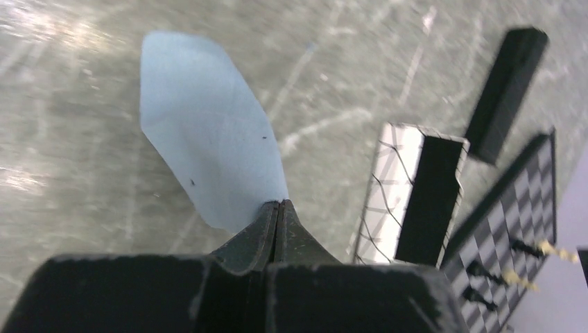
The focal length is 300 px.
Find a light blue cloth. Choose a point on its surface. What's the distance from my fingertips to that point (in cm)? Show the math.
Where the fingertips would meet: pixel (280, 203), depth ≈ 14.9 cm
Light blue cloth: pixel (204, 123), depth ≈ 19.0 cm
Ahead = object depth - fingertip depth = 19.0 - 14.9 = 4.1 cm
Right of the fingertips ≈ -5.0 cm
Down from the fingertips ≈ -4.6 cm
Straight-line distance = sqrt(ahead^2 + right^2 + down^2) = sqrt(4.1^2 + (-5.0)^2 + (-4.6)^2) = 7.9 cm
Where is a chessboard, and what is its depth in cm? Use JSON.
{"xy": [511, 220], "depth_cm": 47.3}
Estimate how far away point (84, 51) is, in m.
0.163
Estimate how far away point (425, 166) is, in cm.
29.0
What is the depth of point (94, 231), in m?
0.188
